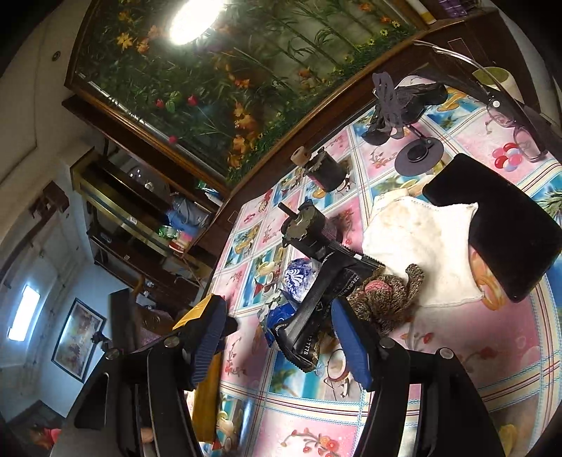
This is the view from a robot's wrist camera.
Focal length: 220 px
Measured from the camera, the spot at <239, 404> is 24.4 cm away.
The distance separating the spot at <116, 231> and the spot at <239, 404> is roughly 440.9 cm.
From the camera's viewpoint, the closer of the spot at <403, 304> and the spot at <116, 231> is the spot at <403, 304>.
